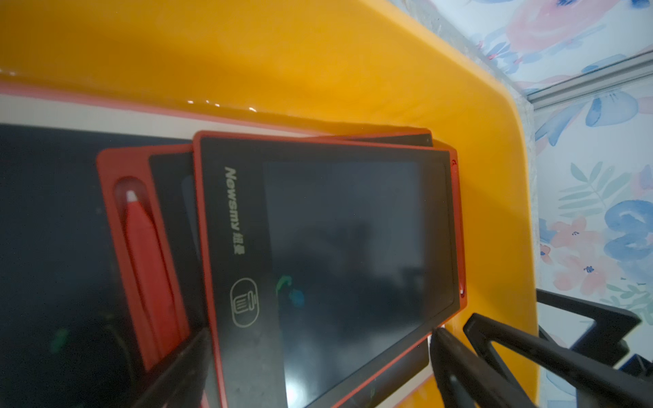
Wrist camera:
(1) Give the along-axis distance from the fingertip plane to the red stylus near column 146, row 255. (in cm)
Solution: 0.6 cm.
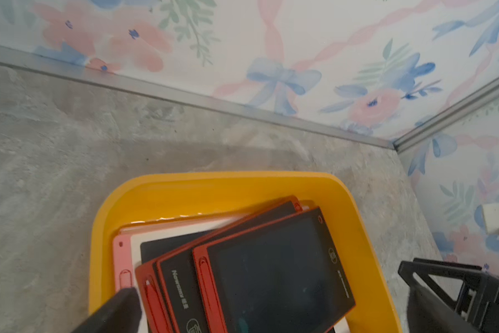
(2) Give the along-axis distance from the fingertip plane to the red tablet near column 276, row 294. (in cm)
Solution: 16.2 cm.
